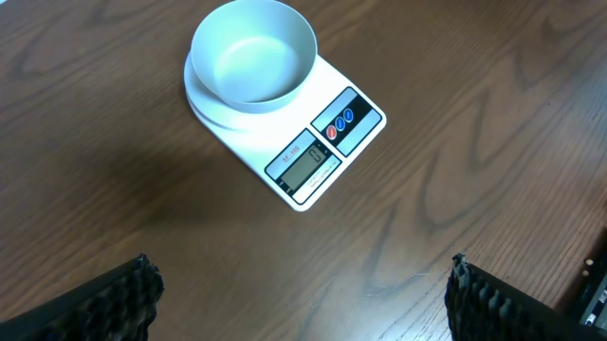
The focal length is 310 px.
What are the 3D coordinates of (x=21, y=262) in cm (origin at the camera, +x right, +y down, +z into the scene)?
(-28.5, 9.3, 30.6)

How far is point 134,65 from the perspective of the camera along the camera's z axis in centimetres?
37.6

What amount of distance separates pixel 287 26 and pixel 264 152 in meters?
0.135

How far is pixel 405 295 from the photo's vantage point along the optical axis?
31.8cm

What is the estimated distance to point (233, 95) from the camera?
326mm

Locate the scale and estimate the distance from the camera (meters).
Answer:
[313, 142], 0.339 meters

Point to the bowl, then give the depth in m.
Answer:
(253, 57), 0.340 m

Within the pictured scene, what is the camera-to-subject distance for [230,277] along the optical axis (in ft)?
1.028

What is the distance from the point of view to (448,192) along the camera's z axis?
1.153 feet

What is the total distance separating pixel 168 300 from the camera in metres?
0.304

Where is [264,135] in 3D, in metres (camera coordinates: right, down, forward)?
(-0.044, -0.037, 0.332)

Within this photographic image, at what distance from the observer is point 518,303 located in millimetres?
69

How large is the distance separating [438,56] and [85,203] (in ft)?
1.499

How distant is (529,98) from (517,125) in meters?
0.046

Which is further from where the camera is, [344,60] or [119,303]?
[344,60]

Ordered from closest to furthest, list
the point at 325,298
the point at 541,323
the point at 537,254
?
the point at 541,323
the point at 325,298
the point at 537,254

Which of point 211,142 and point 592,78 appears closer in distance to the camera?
point 211,142

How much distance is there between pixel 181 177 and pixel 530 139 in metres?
0.419

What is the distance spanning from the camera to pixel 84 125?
351 mm
